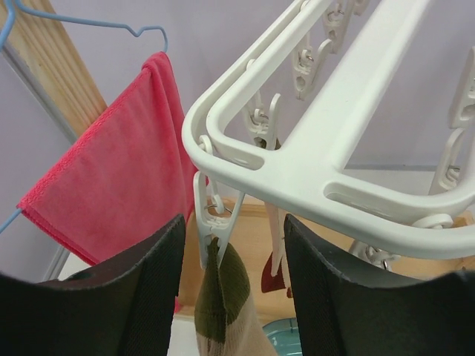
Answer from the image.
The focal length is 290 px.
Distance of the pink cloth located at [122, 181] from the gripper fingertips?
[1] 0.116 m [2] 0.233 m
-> [2] 0.233 m
